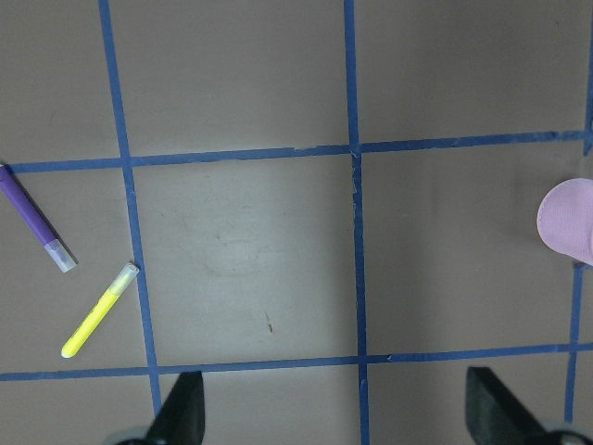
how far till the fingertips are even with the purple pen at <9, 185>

297mm along the approach axis.

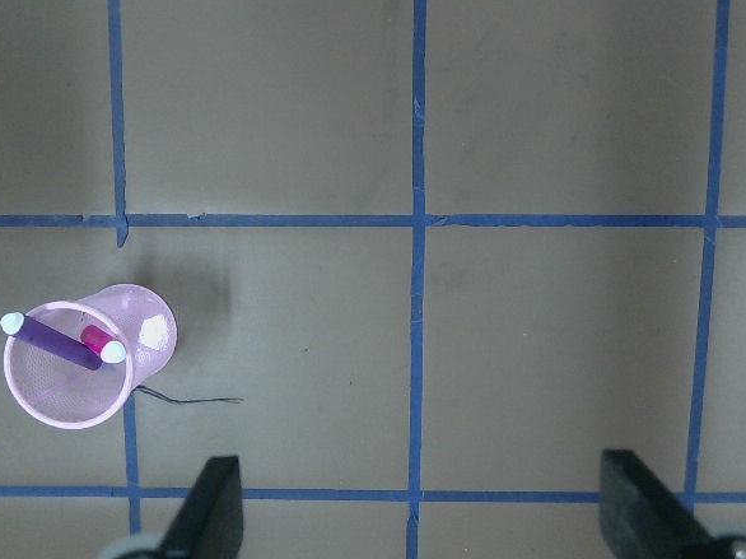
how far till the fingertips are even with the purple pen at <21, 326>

208mm along the approach axis.

